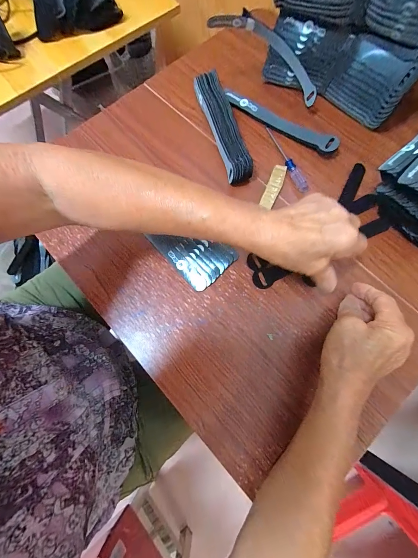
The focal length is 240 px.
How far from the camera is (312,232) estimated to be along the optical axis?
219 mm

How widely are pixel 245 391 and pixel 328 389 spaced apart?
0.095 meters

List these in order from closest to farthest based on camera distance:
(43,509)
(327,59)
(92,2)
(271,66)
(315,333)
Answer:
(43,509)
(315,333)
(327,59)
(271,66)
(92,2)

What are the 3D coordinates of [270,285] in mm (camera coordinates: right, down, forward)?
(79, 8, 311)

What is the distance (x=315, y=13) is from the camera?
0.311 meters

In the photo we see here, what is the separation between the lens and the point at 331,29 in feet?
1.044

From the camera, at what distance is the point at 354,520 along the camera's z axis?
0.551 metres

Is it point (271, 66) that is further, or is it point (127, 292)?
point (271, 66)

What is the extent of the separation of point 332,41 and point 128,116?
0.308m

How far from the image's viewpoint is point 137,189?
0.205 m

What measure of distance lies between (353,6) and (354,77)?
0.074m

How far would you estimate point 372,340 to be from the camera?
21.4cm

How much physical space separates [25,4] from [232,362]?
822mm

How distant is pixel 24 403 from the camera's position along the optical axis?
0.217 metres

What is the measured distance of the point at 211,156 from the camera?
39.0 centimetres

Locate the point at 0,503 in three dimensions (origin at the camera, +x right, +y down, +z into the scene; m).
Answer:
(-0.142, 0.152, 0.165)

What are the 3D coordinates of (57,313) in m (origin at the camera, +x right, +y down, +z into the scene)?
(-0.232, 0.052, 0.372)

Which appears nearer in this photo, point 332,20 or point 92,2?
point 332,20

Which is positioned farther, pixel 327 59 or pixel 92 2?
pixel 92 2

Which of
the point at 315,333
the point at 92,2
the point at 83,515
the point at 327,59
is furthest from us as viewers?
the point at 92,2

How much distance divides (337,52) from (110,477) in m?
0.642

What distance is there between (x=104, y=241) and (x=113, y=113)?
8.95 inches

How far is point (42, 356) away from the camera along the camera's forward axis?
0.255 meters
